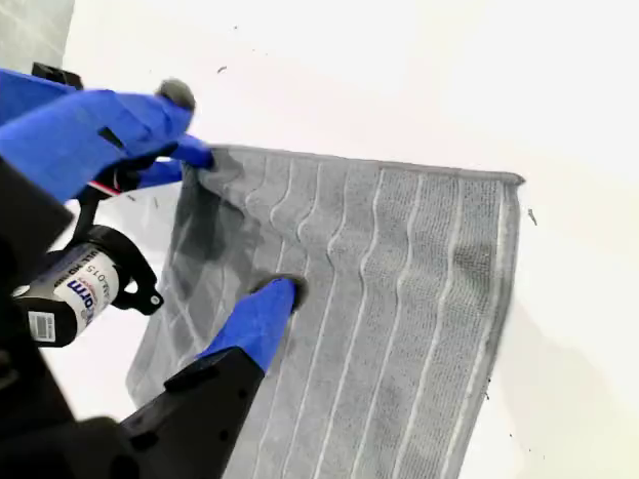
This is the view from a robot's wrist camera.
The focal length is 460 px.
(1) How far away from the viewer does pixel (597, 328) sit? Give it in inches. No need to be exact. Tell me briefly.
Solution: 8 inches or so.
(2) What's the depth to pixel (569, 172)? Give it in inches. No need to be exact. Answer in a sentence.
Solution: It's about 8 inches away.
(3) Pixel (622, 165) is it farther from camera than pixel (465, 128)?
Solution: No.
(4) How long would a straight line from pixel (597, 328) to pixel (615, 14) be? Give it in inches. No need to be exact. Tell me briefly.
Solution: Somewhere around 5 inches.
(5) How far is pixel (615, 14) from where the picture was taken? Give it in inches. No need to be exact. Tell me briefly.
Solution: 8 inches from the camera.
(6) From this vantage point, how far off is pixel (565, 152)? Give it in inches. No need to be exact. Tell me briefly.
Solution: About 8 inches from the camera.
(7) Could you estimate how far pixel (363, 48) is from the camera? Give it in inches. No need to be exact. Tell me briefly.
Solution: Roughly 11 inches from the viewpoint.
